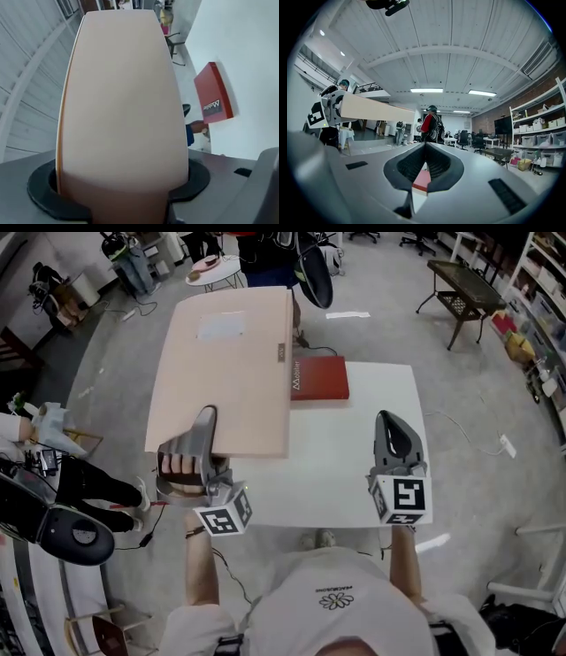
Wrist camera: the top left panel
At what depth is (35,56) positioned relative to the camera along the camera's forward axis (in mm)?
1103

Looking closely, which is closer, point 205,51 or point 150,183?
point 150,183

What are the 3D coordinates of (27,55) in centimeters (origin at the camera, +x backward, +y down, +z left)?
(-97.9, -91.7, 190.8)

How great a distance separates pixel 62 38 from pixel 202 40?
10.251ft

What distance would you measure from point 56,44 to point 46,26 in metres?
0.49

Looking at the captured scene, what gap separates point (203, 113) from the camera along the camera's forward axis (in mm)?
544

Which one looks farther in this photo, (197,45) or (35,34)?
(35,34)

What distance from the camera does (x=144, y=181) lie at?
83 mm

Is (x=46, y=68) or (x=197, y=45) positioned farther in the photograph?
(x=46, y=68)

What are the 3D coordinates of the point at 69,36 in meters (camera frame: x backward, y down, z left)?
(-2.096, -2.181, 1.999)

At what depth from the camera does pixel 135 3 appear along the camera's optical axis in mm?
1802

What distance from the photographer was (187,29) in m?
1.72

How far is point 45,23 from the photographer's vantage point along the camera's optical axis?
3.769 feet

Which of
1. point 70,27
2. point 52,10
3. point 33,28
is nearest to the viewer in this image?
point 33,28

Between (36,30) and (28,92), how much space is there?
1.28m

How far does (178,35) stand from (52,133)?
3.70 meters

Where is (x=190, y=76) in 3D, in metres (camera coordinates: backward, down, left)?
(-2.114, -0.721, -1.132)

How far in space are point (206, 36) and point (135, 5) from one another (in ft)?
9.30

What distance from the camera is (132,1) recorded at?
1.79 meters

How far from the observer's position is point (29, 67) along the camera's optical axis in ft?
3.29

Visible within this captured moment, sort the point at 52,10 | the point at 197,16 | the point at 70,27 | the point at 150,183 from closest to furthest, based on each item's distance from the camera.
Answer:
the point at 150,183, the point at 197,16, the point at 52,10, the point at 70,27

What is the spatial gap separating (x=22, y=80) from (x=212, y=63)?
7.016ft

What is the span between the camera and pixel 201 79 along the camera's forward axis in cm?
51.4
